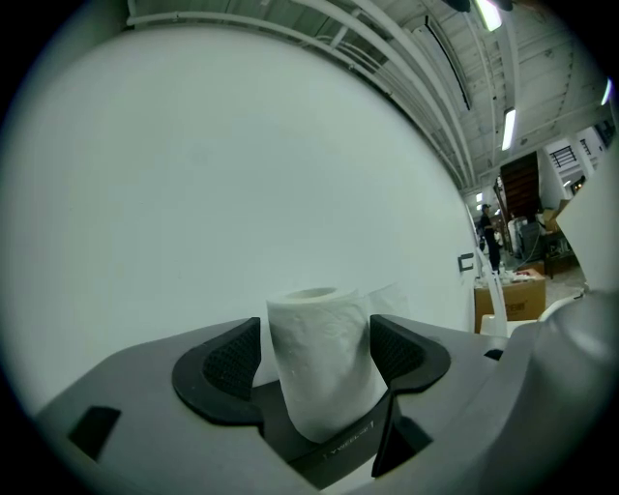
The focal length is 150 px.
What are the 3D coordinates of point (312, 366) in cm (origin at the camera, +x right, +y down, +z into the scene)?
(0.1, 6.9, 7.1)

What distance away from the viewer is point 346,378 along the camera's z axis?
7.3 cm

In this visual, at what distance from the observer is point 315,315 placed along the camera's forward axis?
72mm

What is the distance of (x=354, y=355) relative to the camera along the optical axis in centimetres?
7.7

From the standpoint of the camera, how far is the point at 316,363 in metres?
0.071

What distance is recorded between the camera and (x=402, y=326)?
6.1cm

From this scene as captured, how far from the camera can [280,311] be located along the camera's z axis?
0.253 ft

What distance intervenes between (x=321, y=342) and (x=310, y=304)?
0.079ft

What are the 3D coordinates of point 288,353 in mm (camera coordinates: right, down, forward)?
(-13, 63, 76)

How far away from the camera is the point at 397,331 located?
58mm

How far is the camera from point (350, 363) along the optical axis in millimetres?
75

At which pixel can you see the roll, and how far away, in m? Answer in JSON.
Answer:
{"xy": [324, 367], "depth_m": 0.071}
